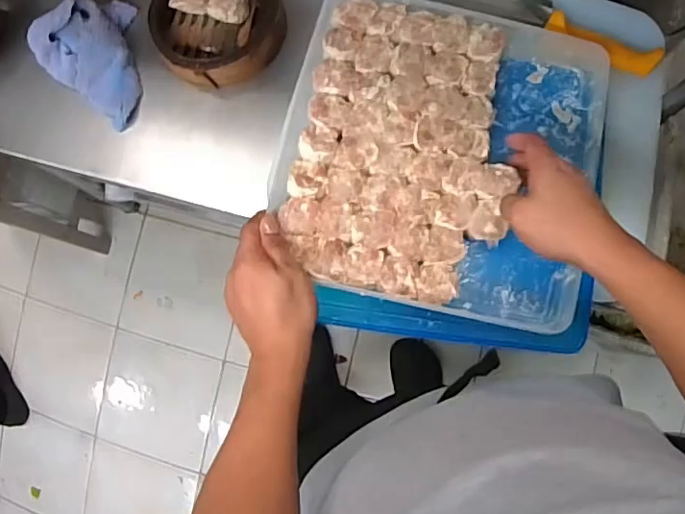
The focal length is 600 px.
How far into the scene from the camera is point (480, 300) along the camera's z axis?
1.850 feet

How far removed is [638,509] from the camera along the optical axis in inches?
10.34

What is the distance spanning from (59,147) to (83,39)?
0.428ft

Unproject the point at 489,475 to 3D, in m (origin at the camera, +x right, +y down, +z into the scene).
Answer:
(0.088, 0.136, 0.342)

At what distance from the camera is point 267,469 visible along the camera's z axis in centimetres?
42.9

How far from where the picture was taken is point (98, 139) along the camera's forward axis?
653 millimetres

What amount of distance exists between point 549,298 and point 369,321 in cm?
17.7

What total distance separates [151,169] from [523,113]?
1.330ft

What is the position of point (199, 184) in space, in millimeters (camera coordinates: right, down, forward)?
(-156, -78, 635)

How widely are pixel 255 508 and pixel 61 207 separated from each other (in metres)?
0.990

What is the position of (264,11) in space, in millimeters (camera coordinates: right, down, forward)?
(-86, -260, 594)

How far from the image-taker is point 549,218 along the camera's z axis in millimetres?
435

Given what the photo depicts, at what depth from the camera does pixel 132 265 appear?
1.476 meters

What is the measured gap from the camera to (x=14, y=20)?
70.6cm

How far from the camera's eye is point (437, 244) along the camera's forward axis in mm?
540

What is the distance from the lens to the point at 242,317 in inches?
20.12

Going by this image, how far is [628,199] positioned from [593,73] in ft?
0.452
